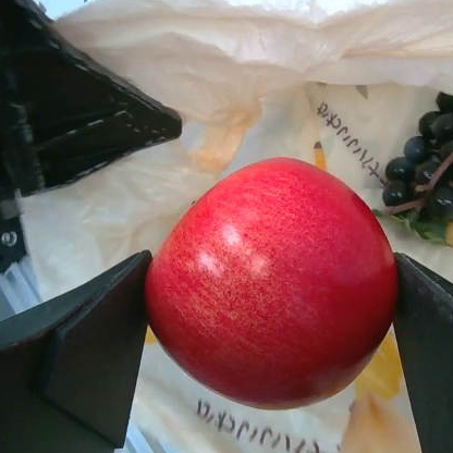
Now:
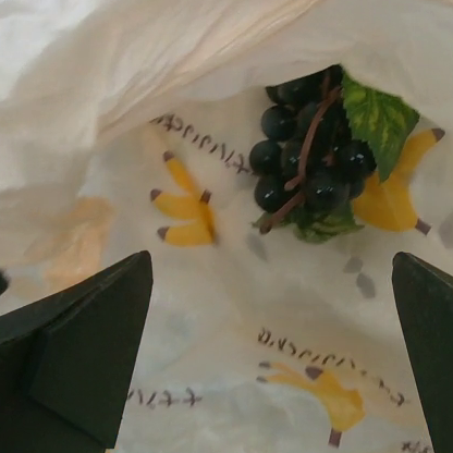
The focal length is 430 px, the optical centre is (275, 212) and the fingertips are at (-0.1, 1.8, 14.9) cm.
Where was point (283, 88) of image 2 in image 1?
[438, 123]
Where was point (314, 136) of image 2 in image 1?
[451, 162]
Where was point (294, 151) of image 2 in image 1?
[429, 168]
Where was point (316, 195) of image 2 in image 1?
[436, 203]
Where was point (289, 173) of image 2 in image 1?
[420, 182]
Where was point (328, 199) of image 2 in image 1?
[443, 209]
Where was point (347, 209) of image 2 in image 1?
[444, 229]
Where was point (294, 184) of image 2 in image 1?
[423, 189]
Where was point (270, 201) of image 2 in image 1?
[393, 199]
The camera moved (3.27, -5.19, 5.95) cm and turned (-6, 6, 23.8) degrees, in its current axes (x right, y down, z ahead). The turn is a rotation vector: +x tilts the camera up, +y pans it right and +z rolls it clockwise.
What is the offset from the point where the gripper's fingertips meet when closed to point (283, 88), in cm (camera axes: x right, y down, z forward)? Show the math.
Match in image 1: (438, 123)
Lens distortion: small
With the camera's turn undone = (438, 123) rotated by (6, -6, -23.8) degrees = (336, 29)
Shift in y = 29 - 88 = -59 px
Pixels from centre = 29 - 212 = -183 px
Depth = (focal length * move down - pixels from centre * move ahead) / shift = (430 * (-5.19) - (-183) * 5.95) / (-59) = (-2231.7 - (-1088.85)) / (-59) = -1142.85 / (-59) = 19.4 cm
Right of the camera = (x - centre x) * depth / focal length = (283 - 275) * 19.4 / 430 = 0.4 cm
Down from the camera = (y - centre y) * depth / focal length = (88 - 212) * 19.4 / 430 = -5.6 cm
Offset = (right, down, depth) - fingertips = (0.4, -5.6, 19.4) - (-0.1, 1.8, 14.9) = (0.5, -7.4, 4.5) cm
Is that point where the fingertips would close? no
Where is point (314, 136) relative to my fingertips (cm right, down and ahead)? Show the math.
Match in image 1: (451, 162)
Lens distortion: small
With the camera's turn undone = (451, 162) rotated by (6, -6, -23.8) degrees = (362, 62)
Shift in y = 62 - 136 = -74 px
Pixels from centre = 62 - 212 = -150 px
Depth = (focal length * move down - pixels from centre * move ahead) / shift = (430 * (-5.19) - (-150) * 5.95) / (-74) = (-2231.7 - (-892.5)) / (-74) = -1339.2 / (-74) = 18.1 cm
Right of the camera = (x - centre x) * depth / focal length = (314 - 275) * 18.1 / 430 = 1.6 cm
Down from the camera = (y - centre y) * depth / focal length = (136 - 212) * 18.1 / 430 = -3.2 cm
Offset = (right, down, depth) - fingertips = (1.6, -3.2, 18.1) - (-0.1, 1.8, 14.9) = (1.7, -5.0, 3.2) cm
Is that point where the fingertips would close? no
